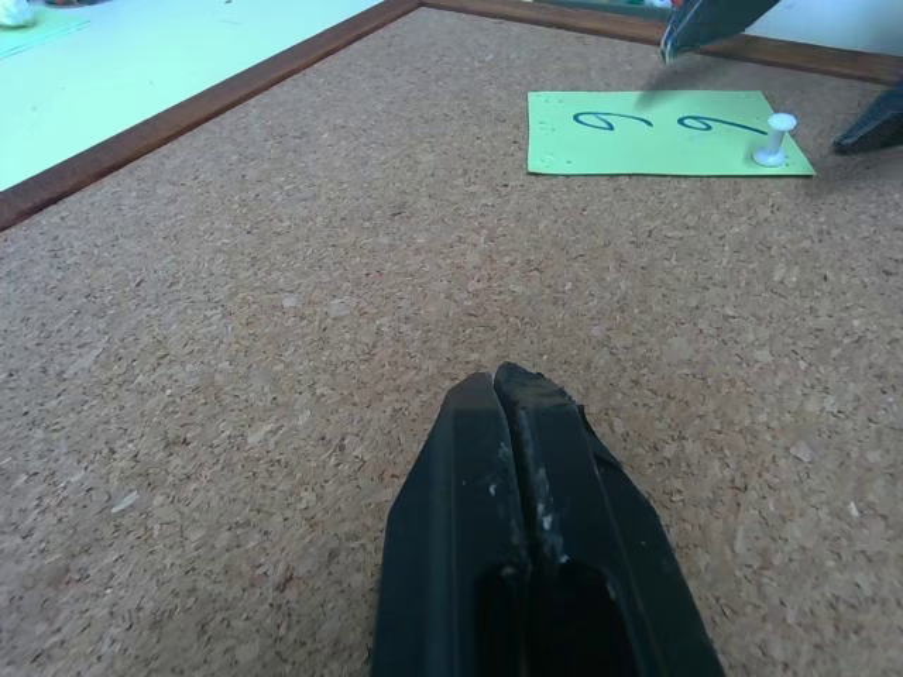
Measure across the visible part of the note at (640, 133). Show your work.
Real size: about 7.1 cm
Edge pixels: (528, 133), (789, 133)
Apparent size = 789 - 528 = 261 px
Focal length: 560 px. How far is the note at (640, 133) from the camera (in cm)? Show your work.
Depth = focal length * real size / apparent size = 560 * 7.1 / 261 = 15.2 cm
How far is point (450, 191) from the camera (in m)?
0.15
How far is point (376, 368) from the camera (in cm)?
11.6
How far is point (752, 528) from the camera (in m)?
0.09
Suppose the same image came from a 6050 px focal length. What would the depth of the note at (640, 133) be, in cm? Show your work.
Depth = focal length * real size / apparent size = 6050 * 7.1 / 261 = 164.6 cm
